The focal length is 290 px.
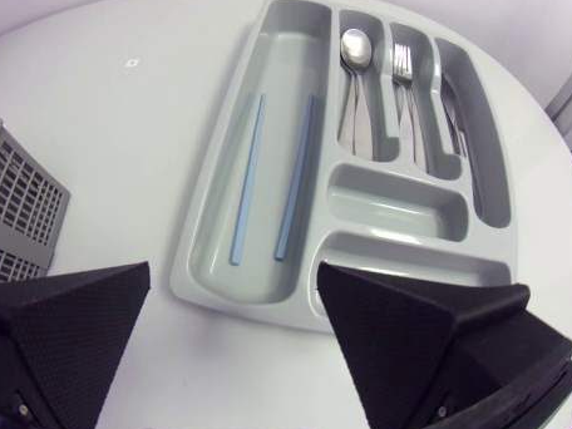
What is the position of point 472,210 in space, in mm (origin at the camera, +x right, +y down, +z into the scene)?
(158, -1, 203)

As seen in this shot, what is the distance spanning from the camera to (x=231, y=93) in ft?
0.71

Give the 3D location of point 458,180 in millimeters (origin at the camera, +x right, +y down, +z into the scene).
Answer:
(148, -26, 210)

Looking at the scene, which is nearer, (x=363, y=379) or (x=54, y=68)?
(x=363, y=379)

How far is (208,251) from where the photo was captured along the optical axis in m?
0.21

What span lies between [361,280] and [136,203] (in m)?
0.21

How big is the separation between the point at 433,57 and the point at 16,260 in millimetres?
471

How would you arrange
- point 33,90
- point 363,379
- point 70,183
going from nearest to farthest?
point 363,379
point 70,183
point 33,90

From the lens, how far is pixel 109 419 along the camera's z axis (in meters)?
0.15

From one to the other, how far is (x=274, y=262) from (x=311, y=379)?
9.6cm

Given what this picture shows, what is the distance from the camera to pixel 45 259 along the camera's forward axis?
18.3 cm

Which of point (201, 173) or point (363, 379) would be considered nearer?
point (363, 379)

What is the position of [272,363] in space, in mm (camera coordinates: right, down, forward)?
(-6, 110, 190)

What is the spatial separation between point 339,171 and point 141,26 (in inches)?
15.35

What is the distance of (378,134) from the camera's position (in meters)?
0.27

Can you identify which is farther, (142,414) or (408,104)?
(408,104)

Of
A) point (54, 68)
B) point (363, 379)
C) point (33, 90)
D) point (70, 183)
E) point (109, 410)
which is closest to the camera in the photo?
point (363, 379)

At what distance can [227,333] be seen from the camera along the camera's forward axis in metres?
0.20

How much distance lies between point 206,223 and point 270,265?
5.8cm

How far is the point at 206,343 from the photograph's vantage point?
7.52 inches

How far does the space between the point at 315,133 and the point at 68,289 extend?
238mm

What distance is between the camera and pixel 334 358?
19.6 centimetres

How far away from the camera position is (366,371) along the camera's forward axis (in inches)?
2.86
